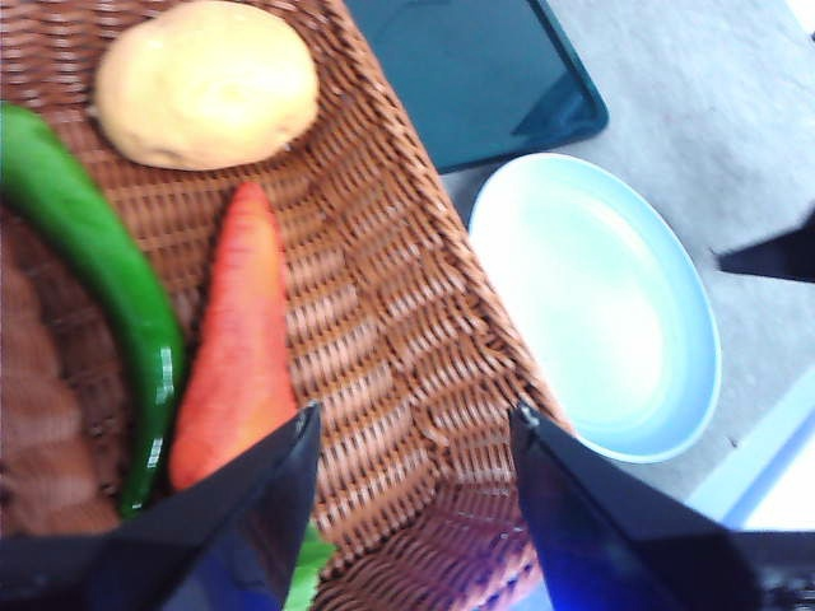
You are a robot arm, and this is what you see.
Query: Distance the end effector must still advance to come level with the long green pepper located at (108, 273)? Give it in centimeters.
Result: 8.3 centimeters.
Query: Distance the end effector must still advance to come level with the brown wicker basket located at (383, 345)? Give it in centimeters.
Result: 14.1 centimeters.
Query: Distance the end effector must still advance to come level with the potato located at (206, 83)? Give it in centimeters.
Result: 12.2 centimeters.
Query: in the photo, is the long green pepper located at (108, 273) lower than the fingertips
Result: No.
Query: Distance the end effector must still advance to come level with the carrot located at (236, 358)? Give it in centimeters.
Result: 8.0 centimeters.
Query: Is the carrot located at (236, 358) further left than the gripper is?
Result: Yes.
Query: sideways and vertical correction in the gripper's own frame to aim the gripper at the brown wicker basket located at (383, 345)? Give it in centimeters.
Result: 1.6 centimeters to the left and 4.4 centimeters down.
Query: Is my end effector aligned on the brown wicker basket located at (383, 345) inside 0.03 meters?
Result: No.
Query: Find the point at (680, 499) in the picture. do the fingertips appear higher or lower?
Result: Higher.
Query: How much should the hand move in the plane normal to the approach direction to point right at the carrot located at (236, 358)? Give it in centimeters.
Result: 6.7 centimeters to the left and 2.2 centimeters down.
